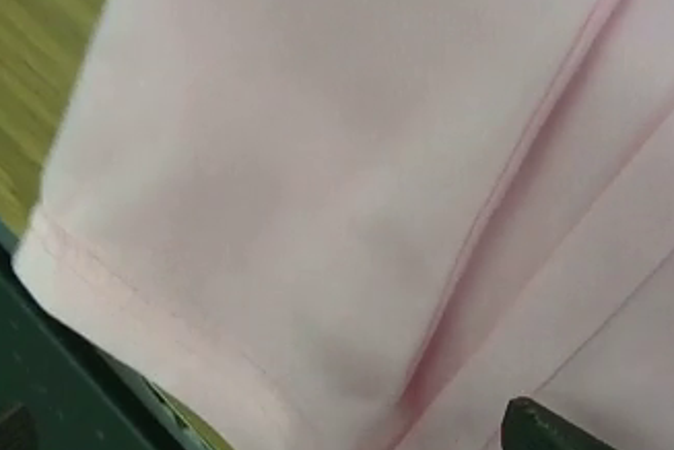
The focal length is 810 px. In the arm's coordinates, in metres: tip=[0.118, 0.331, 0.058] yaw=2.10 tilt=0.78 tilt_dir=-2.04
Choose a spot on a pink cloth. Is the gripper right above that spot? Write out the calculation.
Pink cloth: pixel (477, 110)
Where the gripper would land: (355, 360)
Offset right in the picture ≈ 0.026 m
Offset up in the picture ≈ 0.055 m
Picture right, in the arm's axes = (cos(yaw), sin(yaw)) = (cos(2.10), sin(2.10)) = (-0.505, 0.863)
Picture up, in the arm's axes = (-sin(yaw), cos(yaw)) = (-0.863, -0.505)
Move = offset right × picture right + offset up × picture up = 0.026 × (-0.505, 0.863) + 0.055 × (-0.863, -0.505) = (-0.061, -0.005) m
Goal = tip + move = (0.118, 0.331) + (-0.061, -0.005) = (0.057, 0.326) m
Length of the move = √((-0.061)² + (-0.005)²) = 0.061 m
Lined up (within 0.02 m)? 0.061 ≥ 0.02, so no
